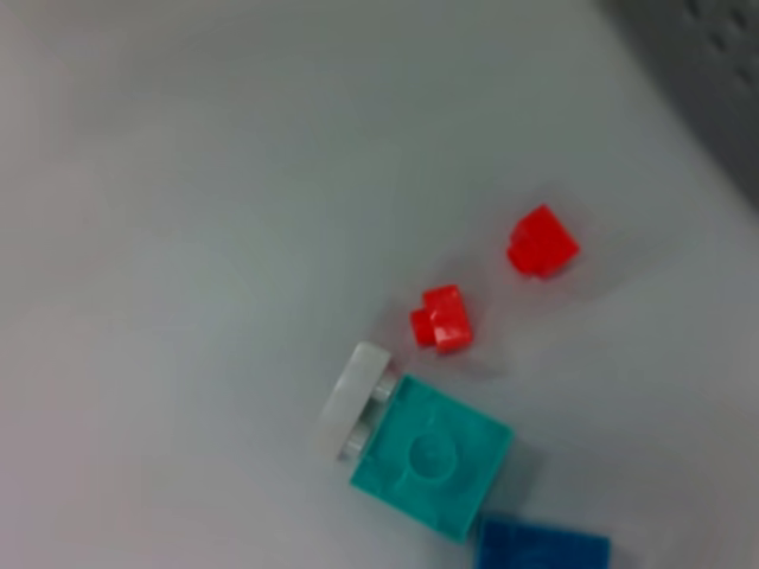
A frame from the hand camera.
The width of the red block at (541,248) is 1.7 cm.
The true width of the teal block at (433,456) is 3.2 cm.
The distance from the camera to the teal block at (433,456) comes out to 18.6 cm.
Measured in 3D, the distance from the teal block at (433,456) to the red block at (541,248) is 6.2 cm.
